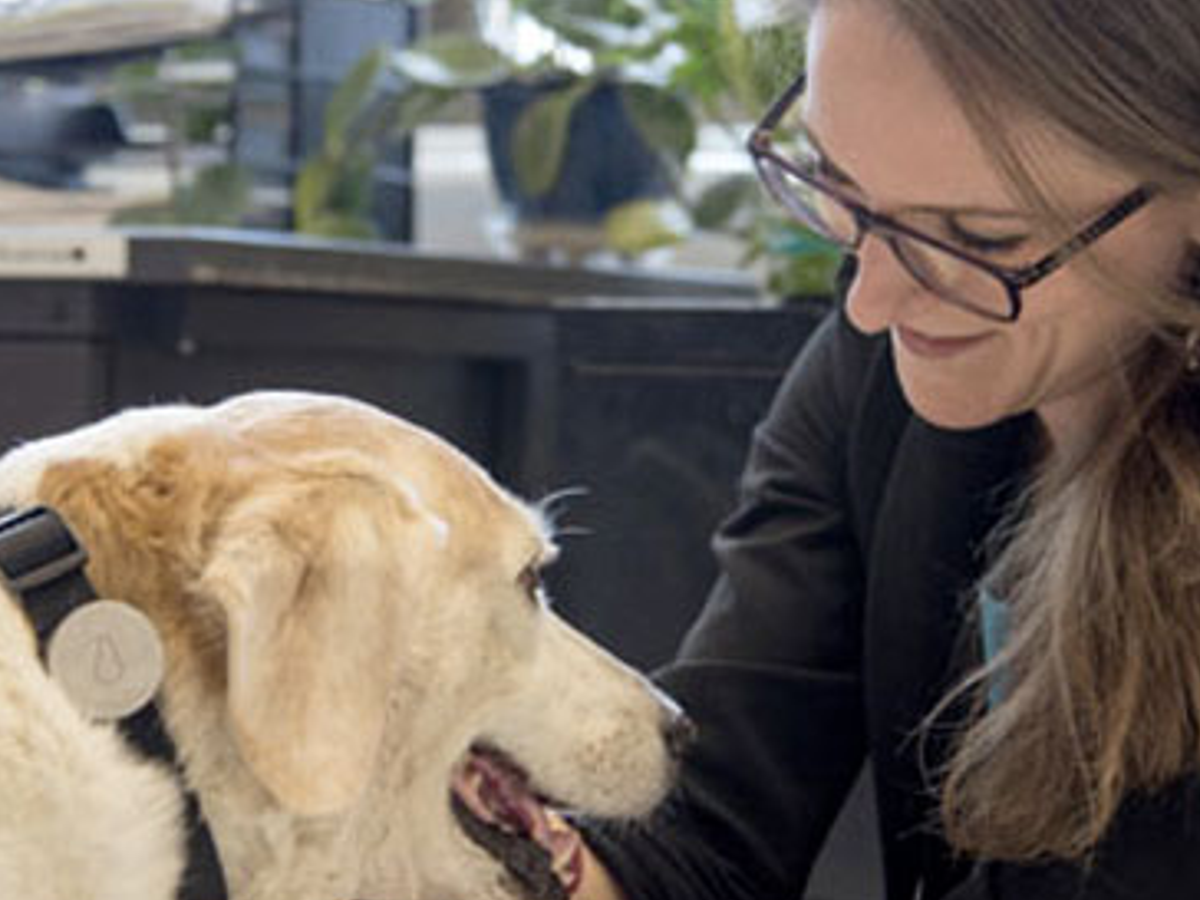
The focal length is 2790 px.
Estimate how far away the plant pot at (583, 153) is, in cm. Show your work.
Opposite edges: (487, 164), (670, 164)
True size: about 18.4 cm
Size in pixels = 670 - 487 = 183 px
Depth = focal length * true size / size in pixels = 2790 * 18.4 / 183 = 280.5 cm
